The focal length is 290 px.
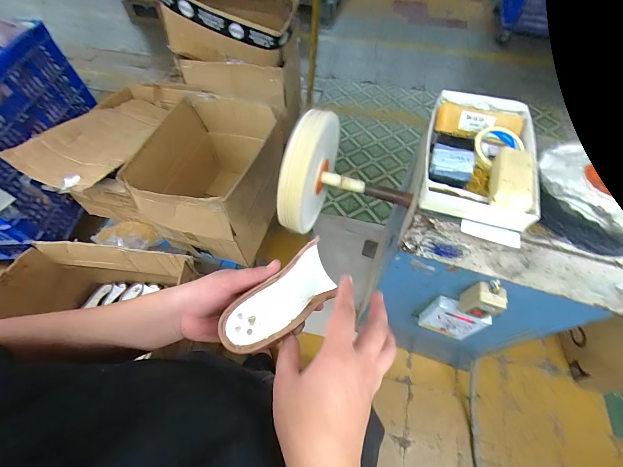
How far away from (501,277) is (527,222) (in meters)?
0.17

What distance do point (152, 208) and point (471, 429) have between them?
58.33 inches

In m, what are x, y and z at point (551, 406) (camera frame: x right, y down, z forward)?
(1.023, 0.738, 1.218)

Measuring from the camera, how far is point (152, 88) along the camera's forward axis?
4.372 feet

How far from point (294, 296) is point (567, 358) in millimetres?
1535

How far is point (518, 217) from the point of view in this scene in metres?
0.49

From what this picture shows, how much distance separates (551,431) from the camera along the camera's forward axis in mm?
1183

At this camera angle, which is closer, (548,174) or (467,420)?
(548,174)

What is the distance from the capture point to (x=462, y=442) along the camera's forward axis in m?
1.14

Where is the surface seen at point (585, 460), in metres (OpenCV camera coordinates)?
(1.063, 0.880, 1.110)

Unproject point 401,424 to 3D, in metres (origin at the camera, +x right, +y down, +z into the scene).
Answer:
(0.372, 0.796, 1.189)

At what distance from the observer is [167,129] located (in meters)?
1.05

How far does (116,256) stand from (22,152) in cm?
53.8

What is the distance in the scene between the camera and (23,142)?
114.9cm

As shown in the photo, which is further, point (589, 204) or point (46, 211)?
point (46, 211)

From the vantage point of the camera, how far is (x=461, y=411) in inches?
46.67

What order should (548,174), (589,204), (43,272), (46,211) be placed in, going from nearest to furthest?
1. (589,204)
2. (548,174)
3. (43,272)
4. (46,211)

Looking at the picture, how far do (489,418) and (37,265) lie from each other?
6.410ft

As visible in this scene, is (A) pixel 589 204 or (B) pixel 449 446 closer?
(A) pixel 589 204

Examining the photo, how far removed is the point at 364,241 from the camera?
5.411 feet

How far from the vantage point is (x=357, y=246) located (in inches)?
65.74

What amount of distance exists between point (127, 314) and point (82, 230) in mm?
1492

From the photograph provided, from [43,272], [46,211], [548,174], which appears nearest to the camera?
[548,174]
